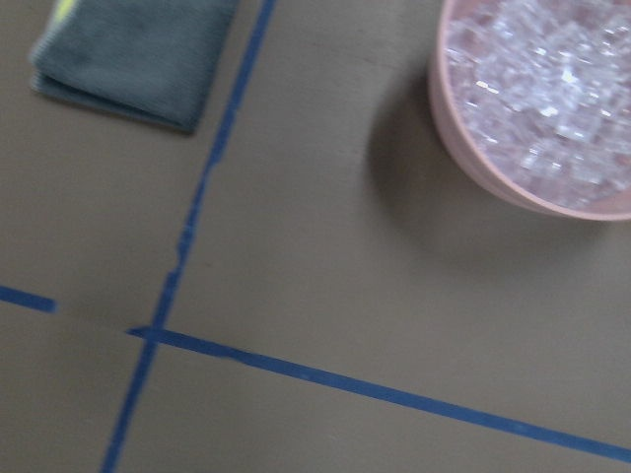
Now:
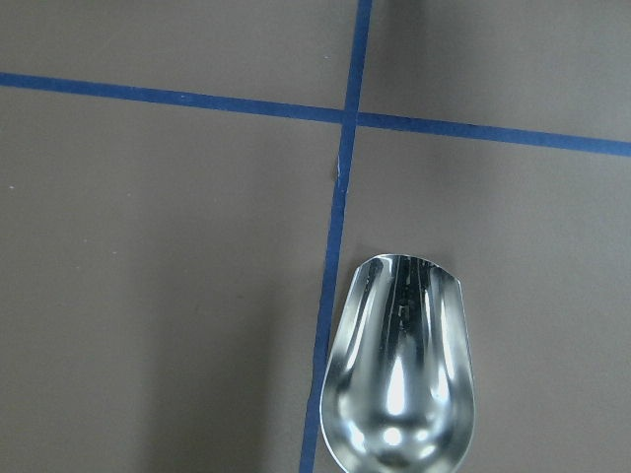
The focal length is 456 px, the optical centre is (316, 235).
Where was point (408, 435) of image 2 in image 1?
out of view
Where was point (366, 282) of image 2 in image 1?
out of view
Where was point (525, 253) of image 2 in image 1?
out of view
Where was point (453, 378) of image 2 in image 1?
out of view
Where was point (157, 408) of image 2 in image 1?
out of view
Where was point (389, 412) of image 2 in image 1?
out of view
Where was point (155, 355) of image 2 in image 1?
out of view
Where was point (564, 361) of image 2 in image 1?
out of view
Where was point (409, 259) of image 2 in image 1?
out of view
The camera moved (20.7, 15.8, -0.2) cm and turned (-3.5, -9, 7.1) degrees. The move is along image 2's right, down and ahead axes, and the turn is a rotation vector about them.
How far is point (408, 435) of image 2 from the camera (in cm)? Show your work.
Same point in image 1: out of view, so can't triangulate
Depth ≈ 30.2 cm
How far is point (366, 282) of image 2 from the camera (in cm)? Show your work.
Same point in image 1: out of view, so can't triangulate
Depth ≈ 31.9 cm
